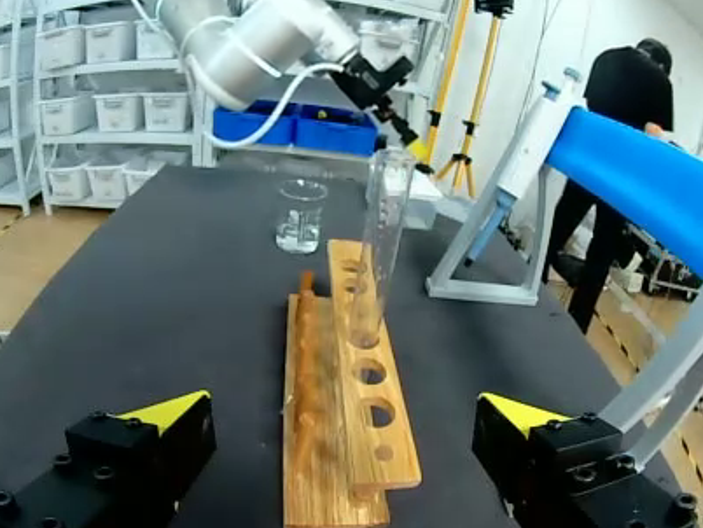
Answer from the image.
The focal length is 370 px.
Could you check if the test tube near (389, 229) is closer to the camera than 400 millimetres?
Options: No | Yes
Yes
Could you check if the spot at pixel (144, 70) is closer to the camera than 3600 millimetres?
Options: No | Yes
Yes
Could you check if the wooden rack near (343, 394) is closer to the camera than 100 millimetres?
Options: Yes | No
No
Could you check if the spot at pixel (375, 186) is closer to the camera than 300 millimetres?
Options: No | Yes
Yes
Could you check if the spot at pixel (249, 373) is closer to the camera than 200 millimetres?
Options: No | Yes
No
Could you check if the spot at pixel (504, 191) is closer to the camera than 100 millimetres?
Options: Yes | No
No
